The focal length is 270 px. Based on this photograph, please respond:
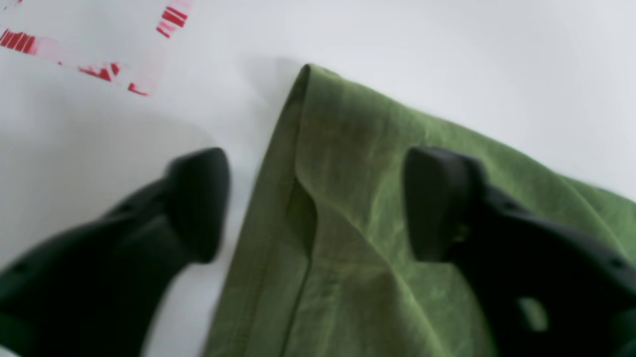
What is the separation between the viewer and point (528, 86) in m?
0.171

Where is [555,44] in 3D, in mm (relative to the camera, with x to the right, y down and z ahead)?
(159, -94, 182)

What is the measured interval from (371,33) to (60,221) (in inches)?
6.82

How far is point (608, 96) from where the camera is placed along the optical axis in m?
0.183

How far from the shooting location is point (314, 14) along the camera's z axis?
147mm

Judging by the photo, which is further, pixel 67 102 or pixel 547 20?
pixel 547 20

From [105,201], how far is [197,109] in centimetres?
5.5

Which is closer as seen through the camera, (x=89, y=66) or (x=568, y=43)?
(x=89, y=66)

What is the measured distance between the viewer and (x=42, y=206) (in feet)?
0.353

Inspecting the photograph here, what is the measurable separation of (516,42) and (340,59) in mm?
123

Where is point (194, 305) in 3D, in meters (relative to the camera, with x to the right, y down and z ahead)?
(-0.055, 0.053, 0.116)

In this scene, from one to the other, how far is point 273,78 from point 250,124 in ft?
0.090

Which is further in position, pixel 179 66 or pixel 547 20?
pixel 547 20

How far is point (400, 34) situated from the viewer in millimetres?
157

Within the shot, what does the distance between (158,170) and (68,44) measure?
7.0cm

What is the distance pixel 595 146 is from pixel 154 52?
0.265 m

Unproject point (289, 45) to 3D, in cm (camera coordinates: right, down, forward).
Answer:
(-1.8, -7.1, 14.1)

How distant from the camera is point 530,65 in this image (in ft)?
0.571

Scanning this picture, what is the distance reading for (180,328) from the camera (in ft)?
0.378

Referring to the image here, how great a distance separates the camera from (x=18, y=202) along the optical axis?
0.345 ft

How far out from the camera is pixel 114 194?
11.4cm
